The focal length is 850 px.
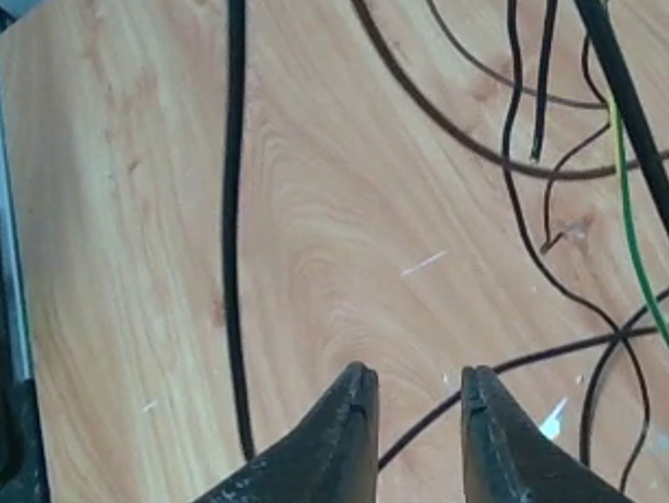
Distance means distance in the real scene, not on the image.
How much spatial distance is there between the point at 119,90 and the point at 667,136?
0.34 meters

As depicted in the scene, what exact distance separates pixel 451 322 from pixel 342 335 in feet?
0.17

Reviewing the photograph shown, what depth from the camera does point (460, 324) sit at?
341mm

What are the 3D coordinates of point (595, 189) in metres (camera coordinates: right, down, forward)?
(0.106, -0.025, 0.336)

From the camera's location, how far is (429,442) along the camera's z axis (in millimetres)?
325

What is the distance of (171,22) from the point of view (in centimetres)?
54.7

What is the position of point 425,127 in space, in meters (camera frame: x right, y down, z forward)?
(0.043, -0.058, 0.398)

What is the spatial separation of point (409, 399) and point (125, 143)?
26.2 centimetres

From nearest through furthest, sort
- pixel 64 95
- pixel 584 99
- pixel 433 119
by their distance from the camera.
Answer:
pixel 584 99 < pixel 433 119 < pixel 64 95

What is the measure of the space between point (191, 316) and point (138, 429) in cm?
5.8

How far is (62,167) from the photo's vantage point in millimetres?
535

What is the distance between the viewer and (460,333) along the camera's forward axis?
33.9 centimetres

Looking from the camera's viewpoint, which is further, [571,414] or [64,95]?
[64,95]

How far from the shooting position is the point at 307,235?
0.41m

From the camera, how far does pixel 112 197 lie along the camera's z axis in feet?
1.63

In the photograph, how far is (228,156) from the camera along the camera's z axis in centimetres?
44.8

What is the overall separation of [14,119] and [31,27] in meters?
0.09

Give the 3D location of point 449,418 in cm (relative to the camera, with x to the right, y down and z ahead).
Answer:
(4.5, 6.5, 32.5)

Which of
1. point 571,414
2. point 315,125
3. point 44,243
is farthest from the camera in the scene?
point 44,243

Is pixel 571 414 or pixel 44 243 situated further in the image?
pixel 44 243

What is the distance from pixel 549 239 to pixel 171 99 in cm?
26.4

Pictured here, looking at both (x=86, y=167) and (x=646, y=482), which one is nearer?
(x=646, y=482)

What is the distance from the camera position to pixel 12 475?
0.43m
